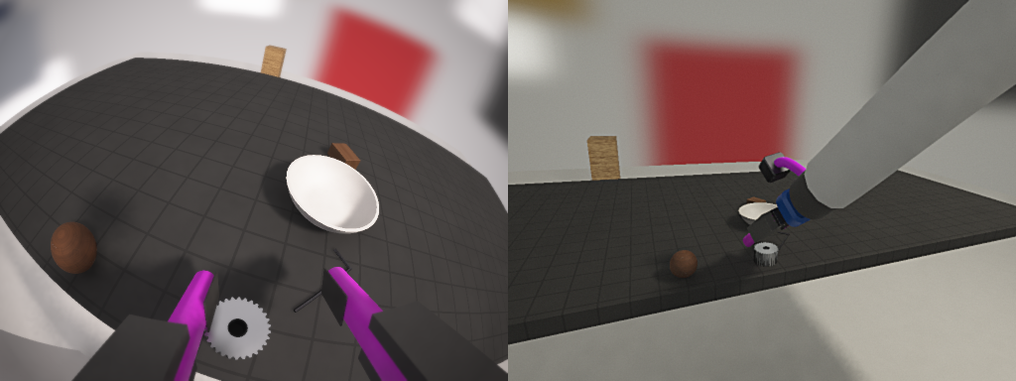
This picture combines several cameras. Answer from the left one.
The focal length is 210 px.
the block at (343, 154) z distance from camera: 26.1 centimeters
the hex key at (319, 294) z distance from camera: 14.7 centimeters
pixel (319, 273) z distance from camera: 16.3 centimeters
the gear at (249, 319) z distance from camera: 11.1 centimeters
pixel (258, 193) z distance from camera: 21.5 centimeters
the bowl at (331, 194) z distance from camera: 22.5 centimeters
